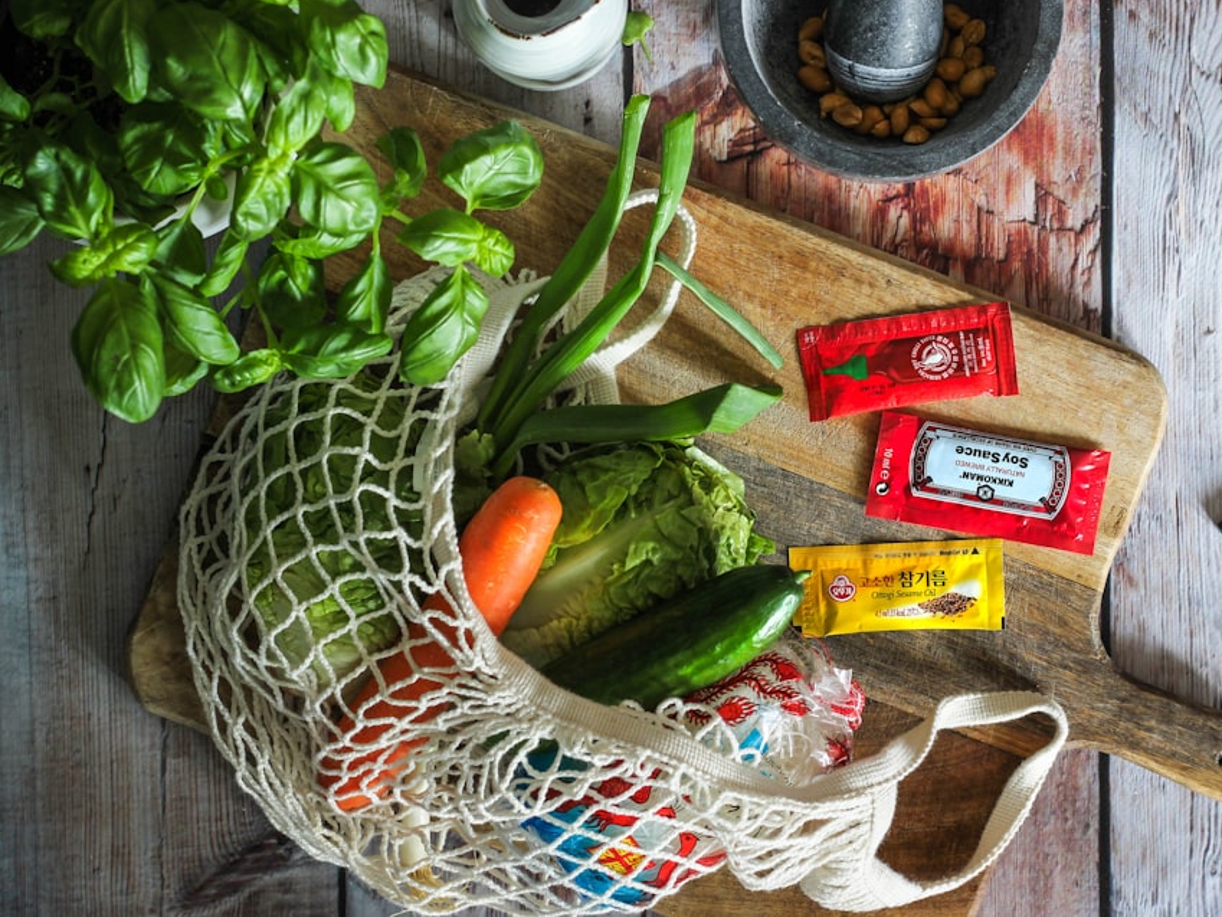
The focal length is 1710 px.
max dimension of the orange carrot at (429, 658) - 0.127 m
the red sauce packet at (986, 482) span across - 0.038 m
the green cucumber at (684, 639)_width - 0.031 m
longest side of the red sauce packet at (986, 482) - 0.086 m
